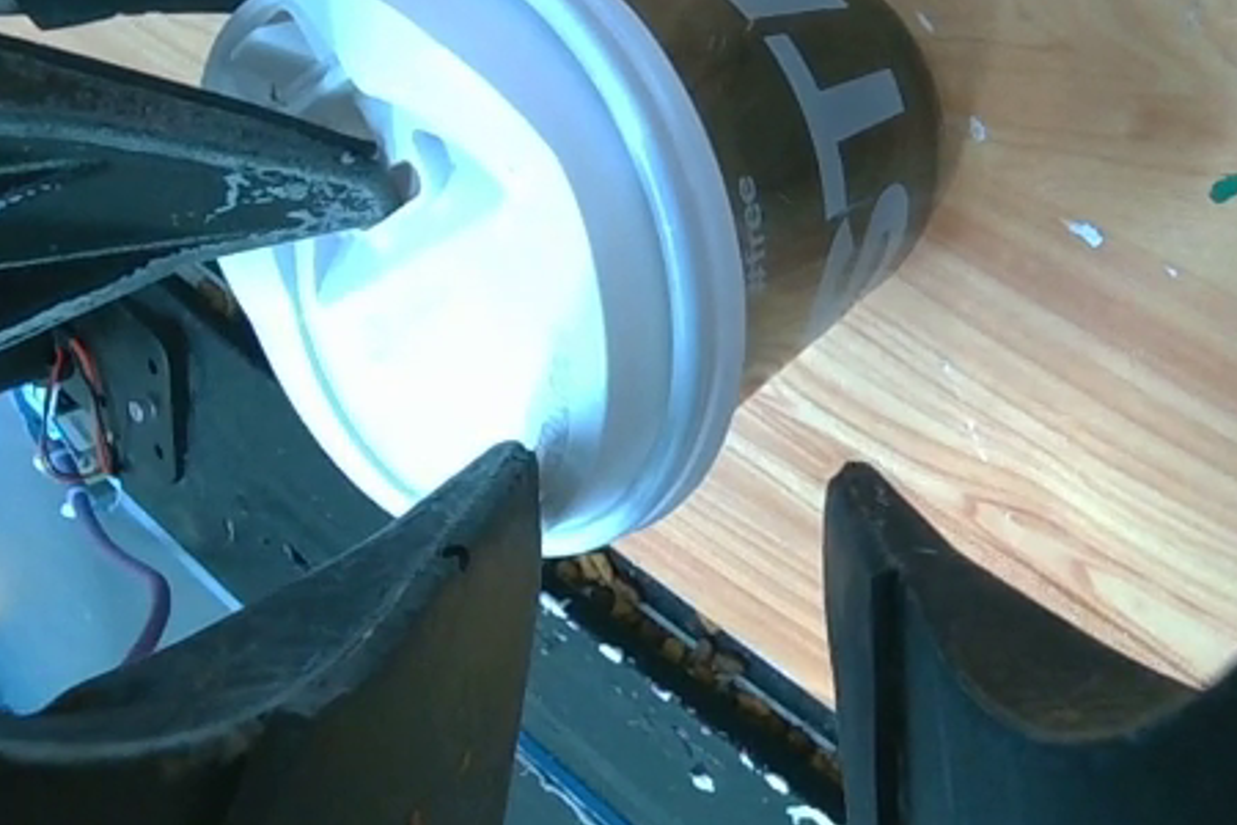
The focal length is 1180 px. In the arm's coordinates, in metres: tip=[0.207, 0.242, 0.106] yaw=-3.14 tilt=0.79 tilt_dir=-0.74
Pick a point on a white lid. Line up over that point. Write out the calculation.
White lid: pixel (523, 320)
Where the gripper would land: (680, 471)
Offset right in the image ≈ -0.016 m
Offset up in the image ≈ 0.020 m
Image right, in the arm's axes = (cos(yaw), sin(yaw)) = (cos(-3.14), sin(-3.14)) = (-1.000, -0.002)
Image up, in the arm's axes = (-sin(yaw), cos(yaw)) = (0.002, -1.000)
Move = offset right × image right + offset up × image up = -0.016 × (-1.000, -0.002) + 0.020 × (0.002, -1.000) = (0.016, -0.020) m
New position = tip + move = (0.207, 0.242) + (0.016, -0.020) = (0.223, 0.222) m
Distance to move = √(0.016² + (-0.020)²) = 0.026 m
Lined up to begin with (within 0.02 m)? 0.026 ≥ 0.02, so no
